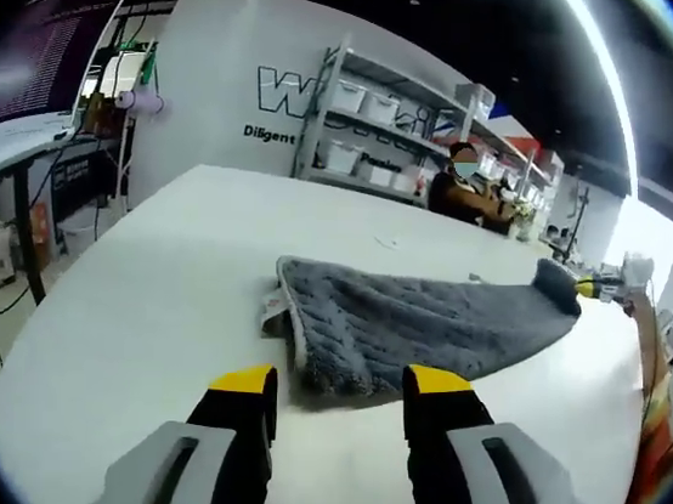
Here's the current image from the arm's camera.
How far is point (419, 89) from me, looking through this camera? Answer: It's roughly 215.0 cm from the lens.
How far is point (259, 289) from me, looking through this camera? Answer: It's roughly 24.2 cm from the lens.
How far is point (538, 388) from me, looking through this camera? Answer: It's roughly 18.5 cm from the lens.
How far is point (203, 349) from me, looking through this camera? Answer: It's roughly 15.4 cm from the lens.
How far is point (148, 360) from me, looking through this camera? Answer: It's roughly 12.5 cm from the lens.
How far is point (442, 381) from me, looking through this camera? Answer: It's roughly 8.7 cm from the lens.
